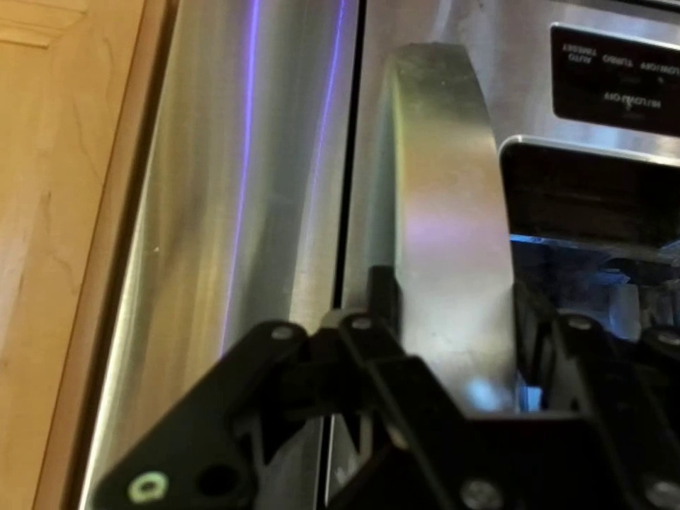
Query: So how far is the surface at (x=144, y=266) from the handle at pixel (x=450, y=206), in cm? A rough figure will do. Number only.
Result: 11
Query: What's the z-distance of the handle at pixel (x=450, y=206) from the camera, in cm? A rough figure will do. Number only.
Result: 15
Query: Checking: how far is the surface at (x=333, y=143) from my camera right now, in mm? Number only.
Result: 199
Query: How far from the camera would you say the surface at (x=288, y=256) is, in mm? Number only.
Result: 188
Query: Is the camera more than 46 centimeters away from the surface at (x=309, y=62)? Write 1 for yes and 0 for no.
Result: 0
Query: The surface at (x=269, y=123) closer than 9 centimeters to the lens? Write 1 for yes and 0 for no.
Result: 0
